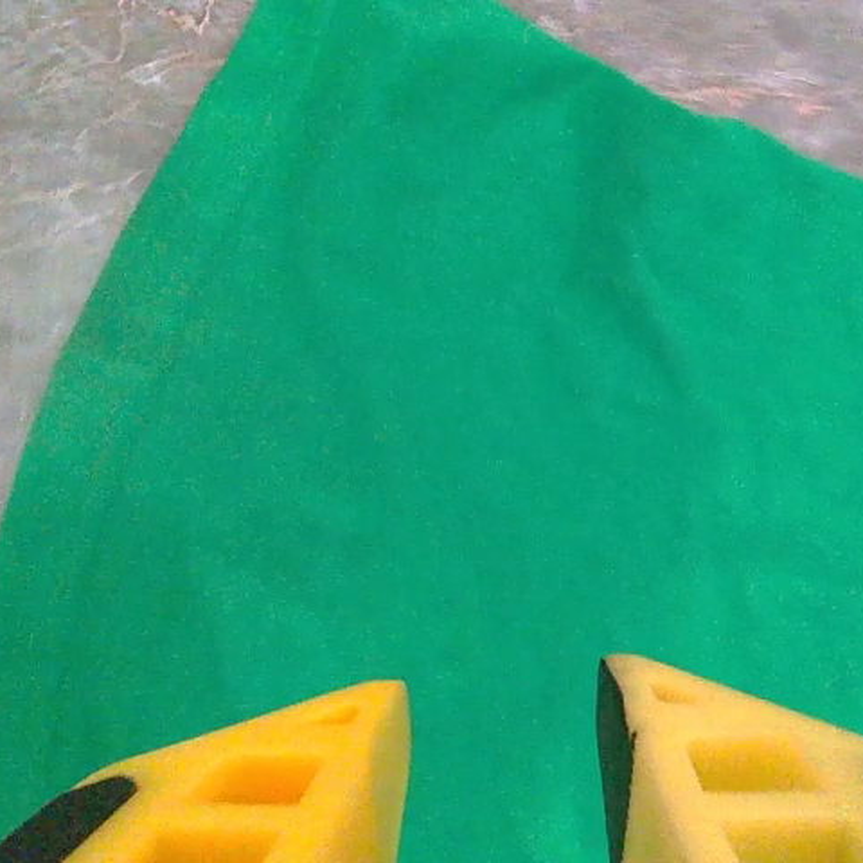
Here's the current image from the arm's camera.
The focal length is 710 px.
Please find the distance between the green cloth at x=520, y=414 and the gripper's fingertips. It's 0.102 meters.
